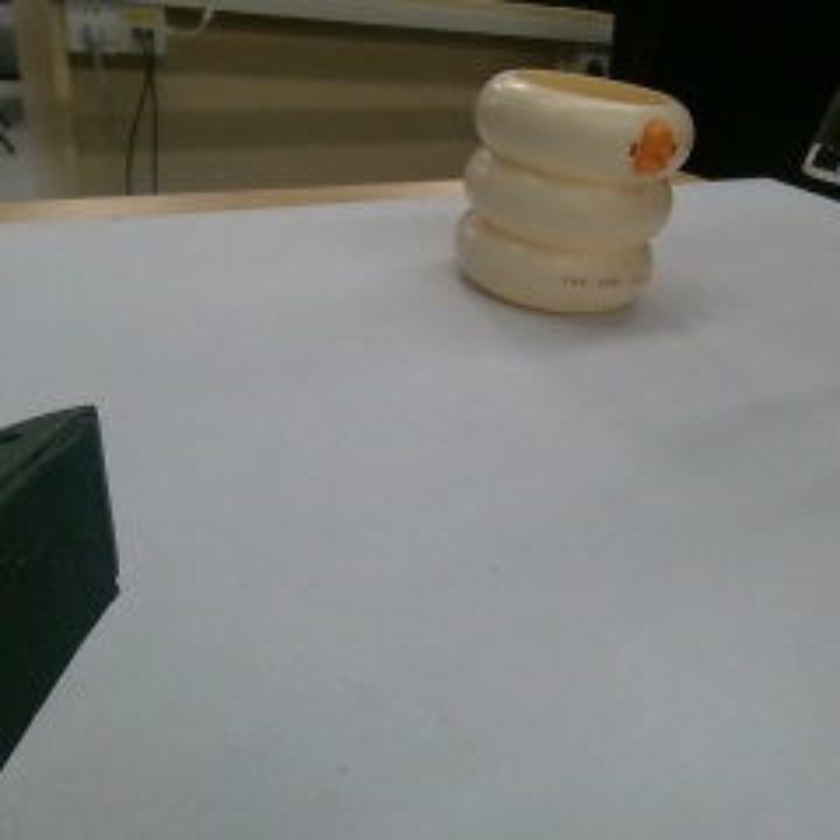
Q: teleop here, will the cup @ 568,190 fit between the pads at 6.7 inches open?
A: Yes.
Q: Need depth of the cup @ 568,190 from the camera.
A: 343 millimetres.
